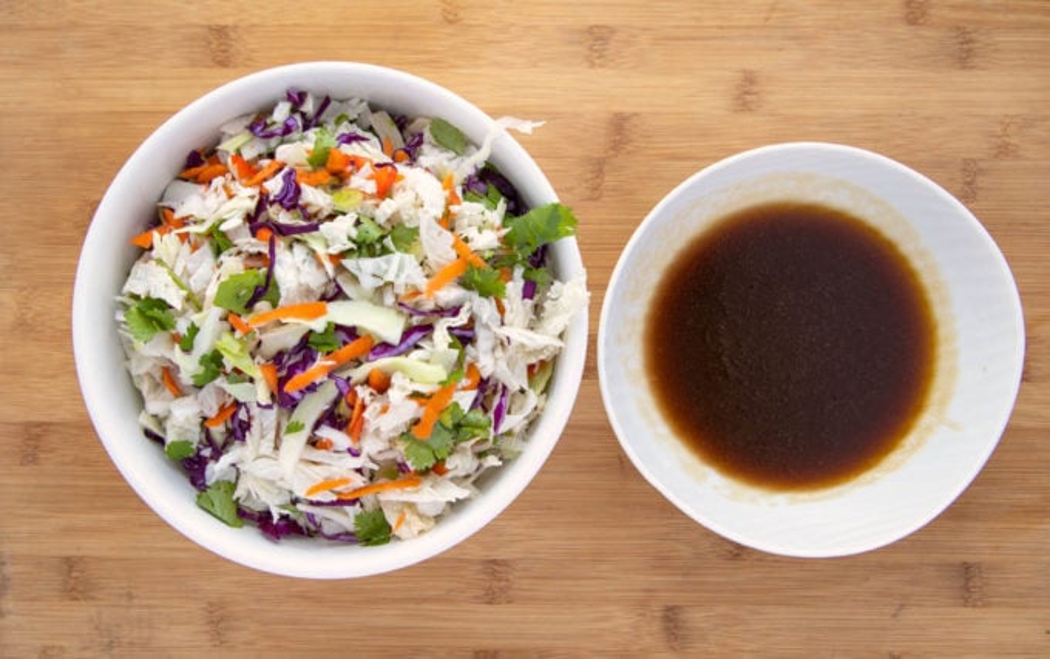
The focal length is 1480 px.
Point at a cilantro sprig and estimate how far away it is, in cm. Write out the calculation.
Pixel: (445, 435)
Edge pixels: (406, 459), (484, 414)
Size in the image = sqrt((484 - 406)^2 + (459 - 414)^2) = 90 px
Actual size ≈ 3.4 cm
Depth = focal length * actual size / size in the image = 1480 * 3.4 / 90 = 55.9 cm
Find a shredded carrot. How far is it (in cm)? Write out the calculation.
Pixel: (331, 363)
Edge pixels: (284, 389), (372, 338)
Size in the image = sqrt((372 - 284)^2 + (389 - 338)^2) = 102 px
Actual size ≈ 3.8 cm
Depth = focal length * actual size / size in the image = 1480 * 3.8 / 102 = 55.1 cm
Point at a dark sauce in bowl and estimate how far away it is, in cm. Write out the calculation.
Pixel: (791, 344)
Edge pixels: (652, 307), (930, 385)
Size in the image = sqrt((930 - 652)^2 + (385 - 307)^2) = 289 px
Actual size ≈ 12.9 cm
Depth = focal length * actual size / size in the image = 1480 * 12.9 / 289 = 66.1 cm
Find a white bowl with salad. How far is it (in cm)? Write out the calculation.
Pixel: (328, 321)
Edge pixels: (161, 516), (499, 122)
Size in the image = sqrt((499 - 161)^2 + (516 - 122)^2) = 519 px
Actual size ≈ 20.3 cm
Depth = focal length * actual size / size in the image = 1480 * 20.3 / 519 = 57.9 cm
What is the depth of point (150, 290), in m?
0.58
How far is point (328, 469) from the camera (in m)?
0.57
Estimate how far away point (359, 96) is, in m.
0.61
